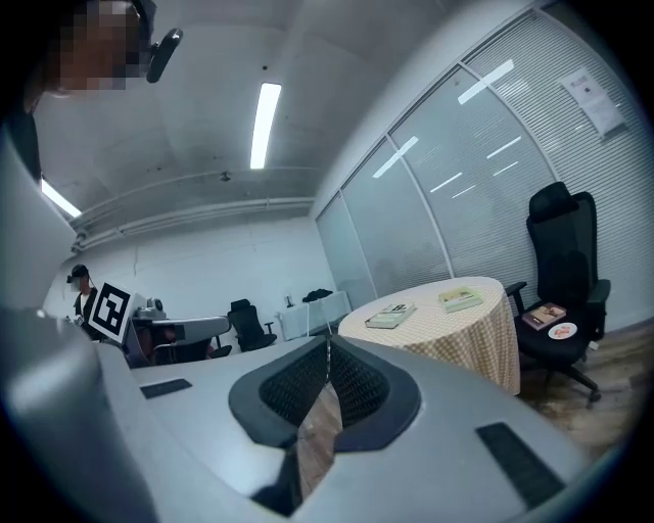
From where the picture was taken, pixel (x=305, y=257) is about 3.21 metres away.
The distance between the camera and pixel (x=245, y=298) comes out to 2.61 metres.
When pixel (x=317, y=159) and pixel (x=263, y=344) are compared by distance to the camera, the closer is pixel (x=263, y=344).
The distance separating pixel (x=262, y=329) and pixel (x=270, y=284) is roughly 0.84 metres.
A straight line from pixel (x=199, y=196) to pixel (x=305, y=257) would be 2.52 metres long.
